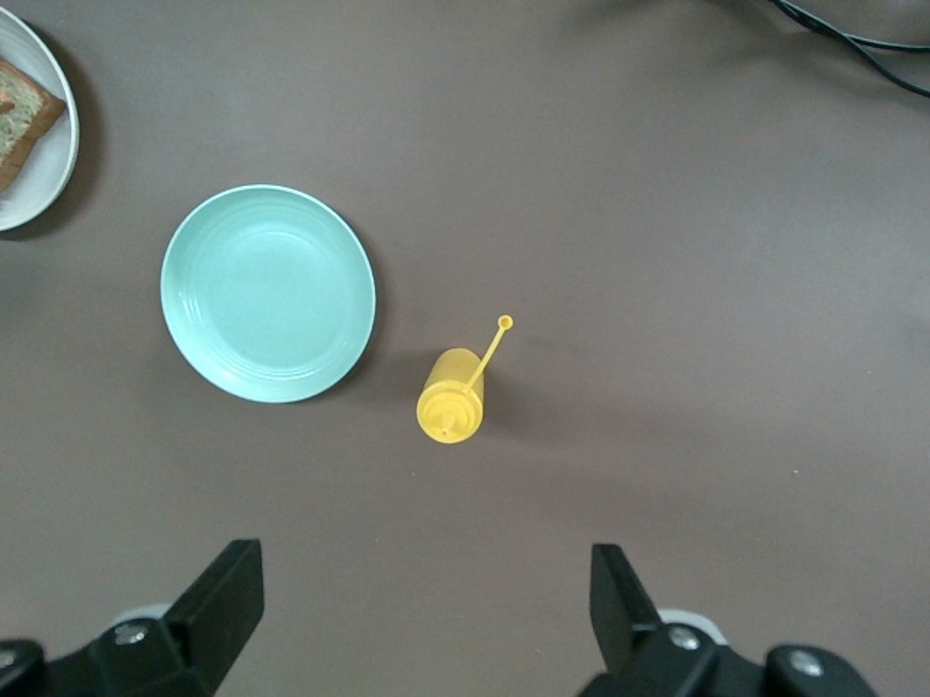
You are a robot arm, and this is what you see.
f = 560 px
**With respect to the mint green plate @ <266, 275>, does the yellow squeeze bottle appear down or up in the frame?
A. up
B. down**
B

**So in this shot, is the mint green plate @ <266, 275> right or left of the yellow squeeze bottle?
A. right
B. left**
B

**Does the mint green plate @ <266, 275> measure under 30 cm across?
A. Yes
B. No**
A

